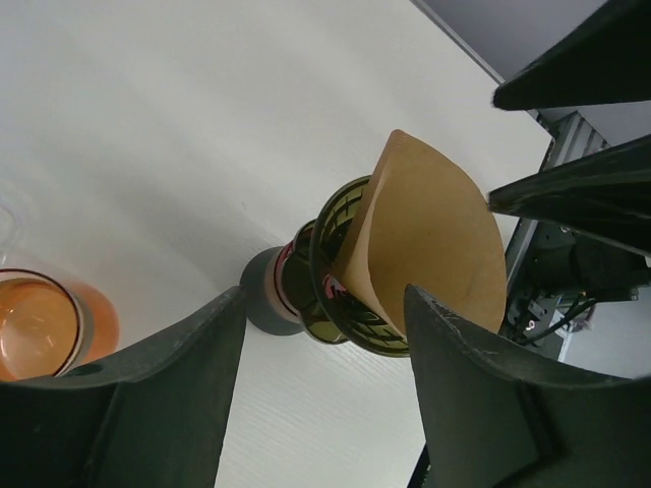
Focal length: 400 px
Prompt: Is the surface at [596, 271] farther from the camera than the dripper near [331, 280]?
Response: yes

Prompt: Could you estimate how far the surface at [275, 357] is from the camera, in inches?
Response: roughly 15.5 inches

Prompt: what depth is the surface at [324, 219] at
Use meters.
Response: roughly 0.215 meters

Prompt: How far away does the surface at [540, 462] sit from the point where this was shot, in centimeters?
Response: roughly 6.0 centimeters

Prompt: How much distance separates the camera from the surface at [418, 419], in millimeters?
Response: roughly 440 millimeters

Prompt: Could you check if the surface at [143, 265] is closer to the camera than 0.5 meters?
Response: yes

